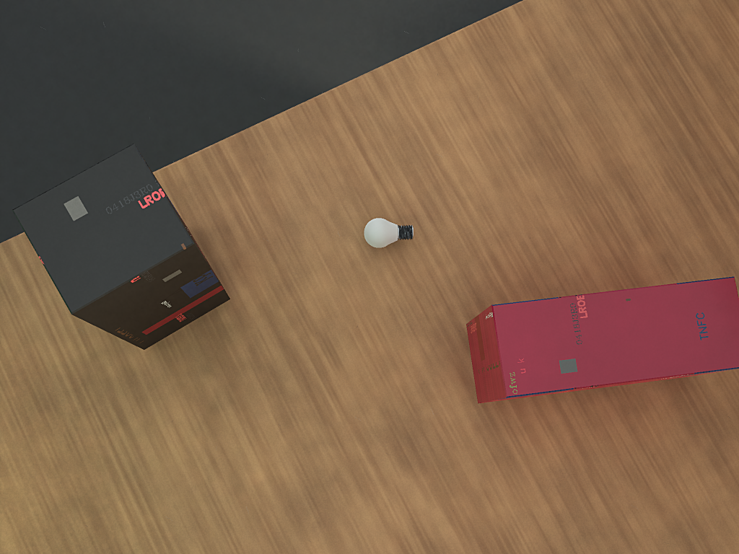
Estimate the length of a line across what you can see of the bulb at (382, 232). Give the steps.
True span: about 3.8 cm
Edge pixels: (364, 232), (413, 232)
Apparent span = 413 - 364 = 49 px
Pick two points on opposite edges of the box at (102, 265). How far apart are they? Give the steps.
True span: about 7.4 cm
Edge pixels: (58, 291), (181, 219)
Apparent span = sqrt((181 - 58)^2 + (291 - 219)^2) = 143 px
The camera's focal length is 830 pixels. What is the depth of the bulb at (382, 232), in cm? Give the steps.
Depth = focal length * true span / apparent span = 830 * 3.8 / 49 = 64.4 cm
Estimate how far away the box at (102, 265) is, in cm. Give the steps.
Depth = focal length * true span / apparent span = 830 * 7.4 / 143 = 43.0 cm
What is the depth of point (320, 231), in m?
0.642
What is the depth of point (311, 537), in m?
0.599
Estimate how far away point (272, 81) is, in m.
1.485
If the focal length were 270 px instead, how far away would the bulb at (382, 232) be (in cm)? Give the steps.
Depth = focal length * true span / apparent span = 270 * 3.8 / 49 = 20.9 cm
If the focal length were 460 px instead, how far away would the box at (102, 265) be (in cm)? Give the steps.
Depth = focal length * true span / apparent span = 460 * 7.4 / 143 = 23.8 cm
